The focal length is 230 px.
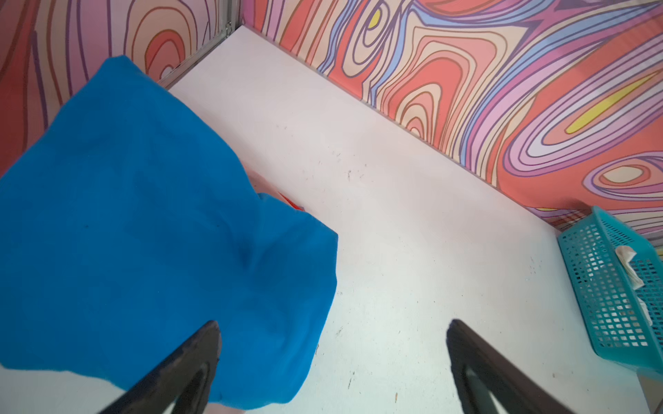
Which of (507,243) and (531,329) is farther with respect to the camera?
(507,243)

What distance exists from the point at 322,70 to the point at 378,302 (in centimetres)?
48.4

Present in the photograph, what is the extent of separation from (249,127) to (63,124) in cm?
24.9

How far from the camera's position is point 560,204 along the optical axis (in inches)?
25.65

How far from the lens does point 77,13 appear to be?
0.241 metres

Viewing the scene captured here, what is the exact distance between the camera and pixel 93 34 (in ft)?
0.865

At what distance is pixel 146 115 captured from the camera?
16.6 cm

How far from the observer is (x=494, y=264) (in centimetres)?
49.2

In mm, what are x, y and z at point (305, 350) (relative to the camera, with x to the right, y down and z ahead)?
(-24, 119, 202)

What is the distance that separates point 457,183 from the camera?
0.561 metres

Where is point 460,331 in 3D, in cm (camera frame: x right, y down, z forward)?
(4.7, 4.4, 8.6)

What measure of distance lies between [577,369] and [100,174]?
782 mm

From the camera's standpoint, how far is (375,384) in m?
0.296

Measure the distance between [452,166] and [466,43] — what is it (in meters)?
0.247

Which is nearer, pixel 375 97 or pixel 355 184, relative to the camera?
pixel 355 184

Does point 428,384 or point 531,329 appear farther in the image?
point 531,329

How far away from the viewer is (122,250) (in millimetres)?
157

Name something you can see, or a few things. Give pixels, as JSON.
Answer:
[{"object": "teal basket", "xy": [609, 304]}]
